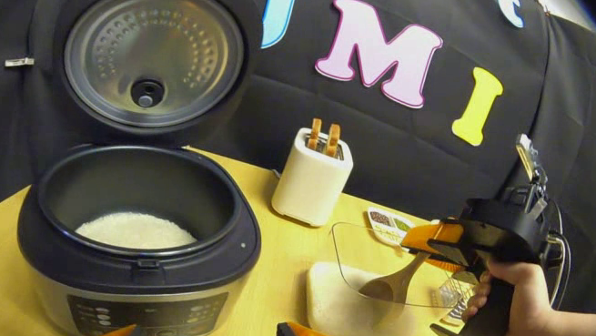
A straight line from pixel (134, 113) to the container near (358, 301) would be 39.2 cm long.
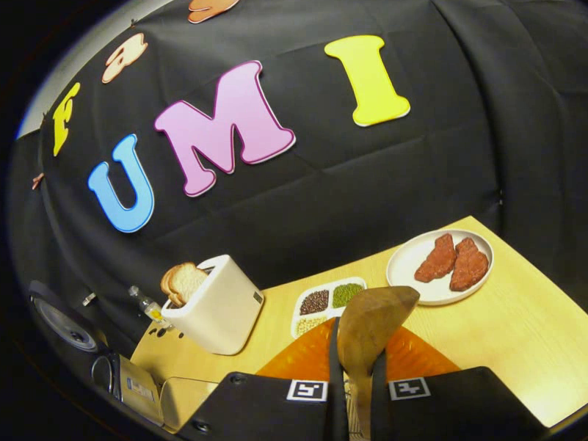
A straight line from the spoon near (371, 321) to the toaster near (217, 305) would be 41.5 cm long.
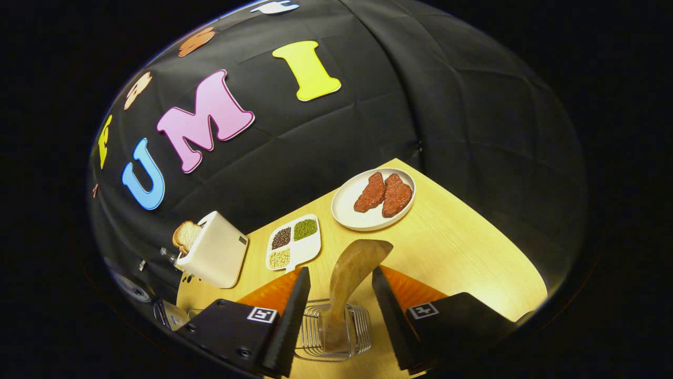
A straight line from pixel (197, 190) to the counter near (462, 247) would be 78.9 cm long.
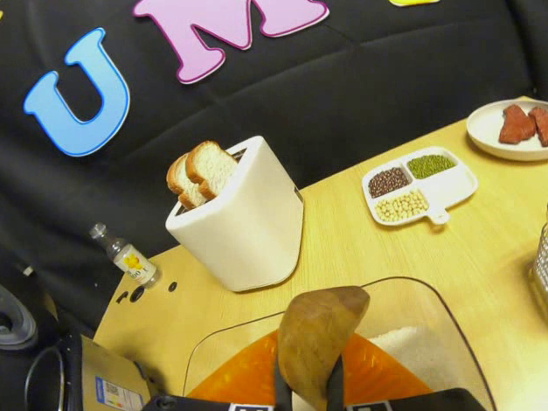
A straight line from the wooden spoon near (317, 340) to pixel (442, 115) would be 69.7 cm long.
